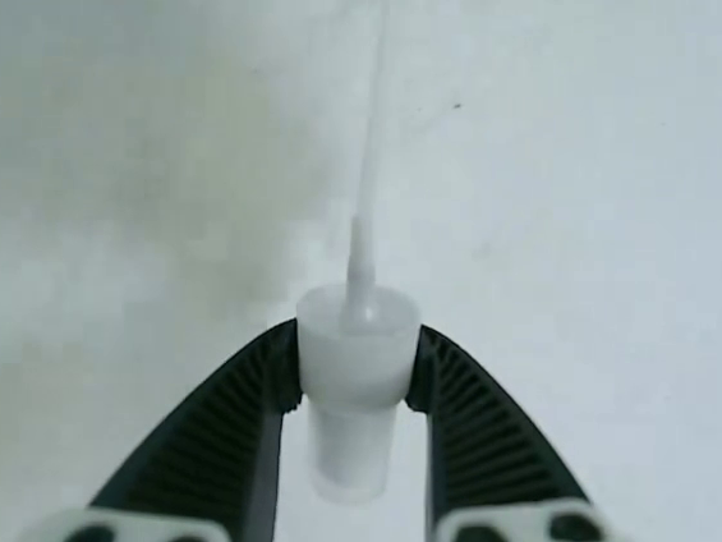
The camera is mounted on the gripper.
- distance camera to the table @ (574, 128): 180 mm
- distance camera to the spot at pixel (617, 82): 180 mm
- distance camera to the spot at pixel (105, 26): 141 mm
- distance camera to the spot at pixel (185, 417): 101 mm
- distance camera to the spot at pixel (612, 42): 175 mm
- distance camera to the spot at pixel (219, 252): 168 mm
